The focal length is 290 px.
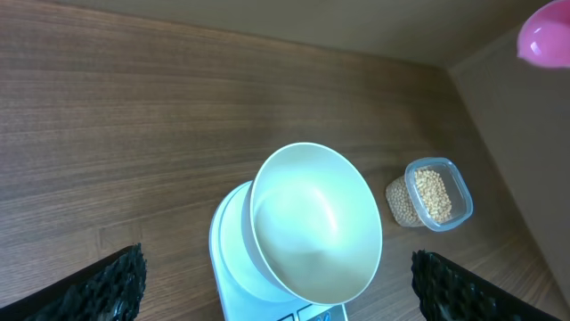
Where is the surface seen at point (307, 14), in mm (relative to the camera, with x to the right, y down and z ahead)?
(39, -252, 495)

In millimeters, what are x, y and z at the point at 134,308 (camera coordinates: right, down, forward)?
(-47, 46, 90)

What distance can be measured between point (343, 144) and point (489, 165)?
539 mm

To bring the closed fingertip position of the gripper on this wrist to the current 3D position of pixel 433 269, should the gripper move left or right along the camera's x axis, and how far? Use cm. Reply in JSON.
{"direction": "right", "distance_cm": 4.7}

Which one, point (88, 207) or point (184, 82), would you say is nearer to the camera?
point (88, 207)

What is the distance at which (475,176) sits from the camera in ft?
2.367

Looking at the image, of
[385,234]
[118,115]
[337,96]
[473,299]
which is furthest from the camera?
[337,96]

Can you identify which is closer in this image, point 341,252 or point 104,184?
point 104,184

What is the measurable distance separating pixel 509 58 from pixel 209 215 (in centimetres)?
89.6

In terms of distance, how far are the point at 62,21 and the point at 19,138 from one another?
0.158 metres

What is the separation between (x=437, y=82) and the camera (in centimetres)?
81.9

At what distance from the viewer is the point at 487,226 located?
661mm

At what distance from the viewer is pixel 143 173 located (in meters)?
0.323

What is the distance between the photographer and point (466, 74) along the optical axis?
0.867m

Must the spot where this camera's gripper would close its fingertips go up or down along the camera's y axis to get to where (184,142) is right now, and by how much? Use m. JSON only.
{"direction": "up", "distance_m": 0.057}

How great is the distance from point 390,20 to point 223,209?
20.10 inches

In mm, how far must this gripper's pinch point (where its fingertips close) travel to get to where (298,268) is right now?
249

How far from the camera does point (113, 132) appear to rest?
323 mm

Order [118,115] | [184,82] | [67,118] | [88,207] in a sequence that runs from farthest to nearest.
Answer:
[184,82], [118,115], [67,118], [88,207]

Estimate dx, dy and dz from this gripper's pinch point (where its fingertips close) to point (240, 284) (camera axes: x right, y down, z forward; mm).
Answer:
(-44, 93, 200)

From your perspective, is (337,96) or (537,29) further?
(337,96)

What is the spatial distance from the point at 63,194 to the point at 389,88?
2.083ft

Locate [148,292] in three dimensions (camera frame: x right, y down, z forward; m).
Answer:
(-0.135, 0.129, 0.282)

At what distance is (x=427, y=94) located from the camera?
2.494 feet

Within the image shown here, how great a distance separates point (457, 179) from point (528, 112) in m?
0.421

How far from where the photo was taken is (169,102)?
0.372m

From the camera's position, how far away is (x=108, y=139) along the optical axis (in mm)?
317
